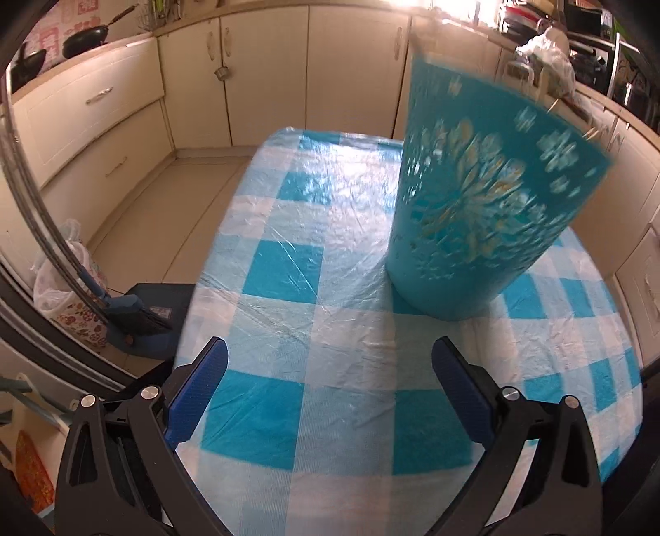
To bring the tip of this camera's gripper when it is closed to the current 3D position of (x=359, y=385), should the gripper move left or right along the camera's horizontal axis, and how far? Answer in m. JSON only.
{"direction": "right", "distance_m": 0.019}

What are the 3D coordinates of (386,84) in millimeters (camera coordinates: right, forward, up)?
(221, 764, 698)

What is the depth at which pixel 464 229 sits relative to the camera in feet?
0.361

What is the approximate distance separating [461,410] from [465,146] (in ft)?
0.343

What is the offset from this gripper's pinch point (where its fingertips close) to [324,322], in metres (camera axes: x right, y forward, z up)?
(-0.002, 0.039, -0.002)

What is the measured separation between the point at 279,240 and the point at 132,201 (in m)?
1.156

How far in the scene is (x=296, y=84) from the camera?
81.3cm

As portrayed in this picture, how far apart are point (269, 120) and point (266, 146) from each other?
0.814 m

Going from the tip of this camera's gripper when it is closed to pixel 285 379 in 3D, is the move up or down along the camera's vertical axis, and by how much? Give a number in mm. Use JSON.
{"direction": "down", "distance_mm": 33}

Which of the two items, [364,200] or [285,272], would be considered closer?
[285,272]

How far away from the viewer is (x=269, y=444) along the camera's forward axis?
0.378 ft

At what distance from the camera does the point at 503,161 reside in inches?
2.95

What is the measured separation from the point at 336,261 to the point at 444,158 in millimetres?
123

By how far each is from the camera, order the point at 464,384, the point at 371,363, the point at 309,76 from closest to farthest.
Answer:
the point at 464,384, the point at 371,363, the point at 309,76

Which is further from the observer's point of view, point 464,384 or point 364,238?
point 364,238

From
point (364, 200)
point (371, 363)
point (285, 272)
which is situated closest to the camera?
point (371, 363)

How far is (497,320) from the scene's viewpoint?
17.4 centimetres

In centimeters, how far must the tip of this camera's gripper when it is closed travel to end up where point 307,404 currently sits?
4.7

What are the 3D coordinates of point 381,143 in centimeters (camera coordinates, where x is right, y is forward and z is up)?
(8.0, 34.3, 18.8)

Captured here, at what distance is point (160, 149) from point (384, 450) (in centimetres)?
142.2

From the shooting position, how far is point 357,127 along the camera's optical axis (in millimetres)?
937

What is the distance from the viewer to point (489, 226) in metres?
0.099

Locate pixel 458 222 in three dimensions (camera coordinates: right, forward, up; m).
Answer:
(0.063, 0.111, 0.022)

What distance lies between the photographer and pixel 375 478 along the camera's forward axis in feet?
0.342

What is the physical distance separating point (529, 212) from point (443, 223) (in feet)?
0.153

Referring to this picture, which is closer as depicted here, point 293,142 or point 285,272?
point 285,272

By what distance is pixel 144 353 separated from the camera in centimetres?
48.1
